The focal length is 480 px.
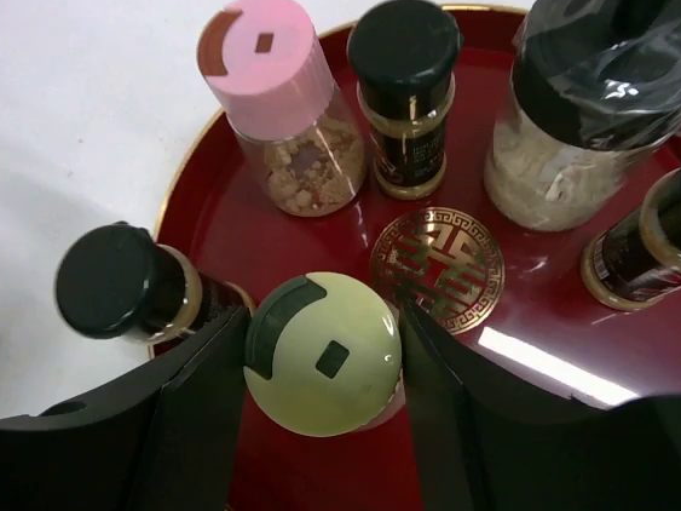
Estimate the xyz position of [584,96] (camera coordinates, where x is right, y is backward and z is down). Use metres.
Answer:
(0.077, -0.148, -0.050)

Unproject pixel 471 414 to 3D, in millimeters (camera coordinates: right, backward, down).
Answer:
(18, -67, 22)

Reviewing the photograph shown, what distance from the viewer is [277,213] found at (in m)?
0.275

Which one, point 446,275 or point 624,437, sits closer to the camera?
point 624,437

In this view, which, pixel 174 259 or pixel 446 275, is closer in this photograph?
pixel 174 259

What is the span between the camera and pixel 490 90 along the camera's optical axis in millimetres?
276

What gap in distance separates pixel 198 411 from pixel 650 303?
0.213 meters

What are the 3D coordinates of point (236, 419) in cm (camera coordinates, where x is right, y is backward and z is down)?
(-2.7, -12.4, 4.3)

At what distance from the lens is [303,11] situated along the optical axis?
0.583ft

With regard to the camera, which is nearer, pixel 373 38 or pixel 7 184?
pixel 373 38

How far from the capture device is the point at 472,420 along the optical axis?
0.065m

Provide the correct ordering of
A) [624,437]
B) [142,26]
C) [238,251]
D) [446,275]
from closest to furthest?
[624,437]
[446,275]
[238,251]
[142,26]

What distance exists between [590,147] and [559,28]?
0.134 ft

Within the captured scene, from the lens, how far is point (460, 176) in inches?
10.37

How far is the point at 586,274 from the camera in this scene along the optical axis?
0.755 feet

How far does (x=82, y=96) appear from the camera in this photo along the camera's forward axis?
0.330 meters

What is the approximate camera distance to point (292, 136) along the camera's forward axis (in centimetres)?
19.9

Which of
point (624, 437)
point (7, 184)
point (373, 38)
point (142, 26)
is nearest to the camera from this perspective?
point (624, 437)

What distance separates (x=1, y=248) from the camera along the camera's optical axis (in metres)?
0.304

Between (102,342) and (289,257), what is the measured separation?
0.395 ft

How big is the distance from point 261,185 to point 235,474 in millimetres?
147

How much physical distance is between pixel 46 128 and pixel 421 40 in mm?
281

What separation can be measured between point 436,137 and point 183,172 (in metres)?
0.142
